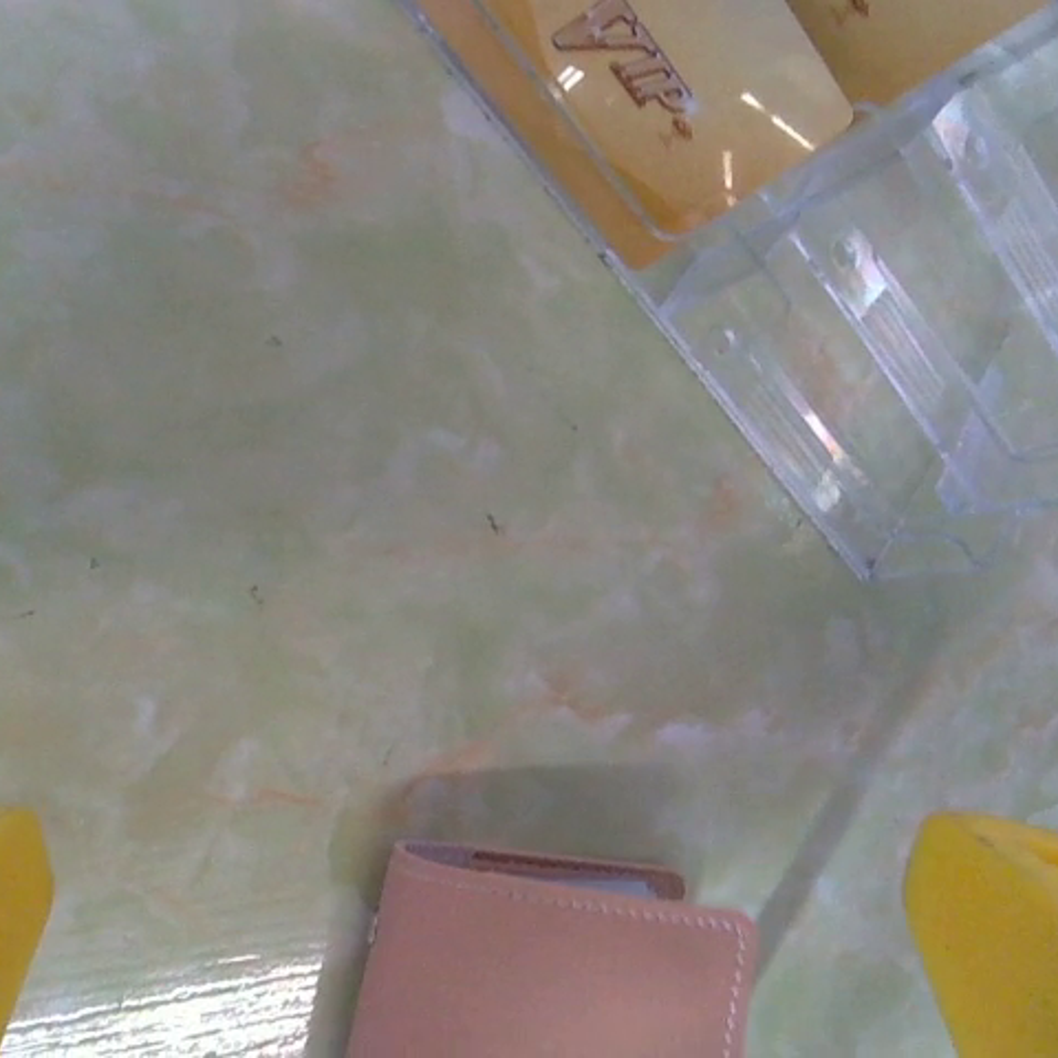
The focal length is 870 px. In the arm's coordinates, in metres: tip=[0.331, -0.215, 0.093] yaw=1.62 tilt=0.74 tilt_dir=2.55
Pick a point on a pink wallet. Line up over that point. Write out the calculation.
Pink wallet: pixel (505, 953)
Where the gripper would land: (278, 705)
Error right in the picture: about 0.040 m
Error up in the picture: about -0.046 m
Picture right, in the arm's axes = (cos(yaw), sin(yaw)) = (cos(1.62), sin(1.62)) = (-0.049, 0.999)
Picture up, in the arm's axes = (-sin(yaw), cos(yaw)) = (-0.999, -0.049)
Move = error right * picture right + error up * picture up = 0.040 * (-0.049, 0.999) + (-0.046) * (-0.999, -0.049) = (0.044, 0.042) m
Goal = tip + move = (0.331, -0.215) + (0.044, 0.042) = (0.375, -0.173) m
Length of the move = sqrt(0.044^2 + 0.042^2) = 0.061 m
Lined up to begin with (within 0.02 m)? 0.061 >= 0.02, so no
